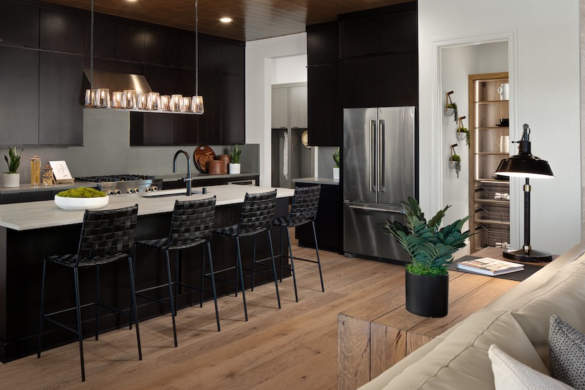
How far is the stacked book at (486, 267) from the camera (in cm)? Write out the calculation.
Edges: (462, 261), (519, 271)
Actual size ~ 30.1 cm
Apparent size = sqrt((519 - 462)**2 + (271 - 261)**2) = 58 px
Focal length ~ 560 px
Depth = focal length * actual size / apparent size = 560 * 30.1 / 58 = 290.6 cm
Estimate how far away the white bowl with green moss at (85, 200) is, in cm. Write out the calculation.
Edges: (54, 199), (108, 198)
Actual size ~ 38.4 cm
Apparent size = sqrt((108 - 54)**2 + (199 - 198)**2) = 54 px
Depth = focal length * actual size / apparent size = 560 * 38.4 / 54 = 398.2 cm
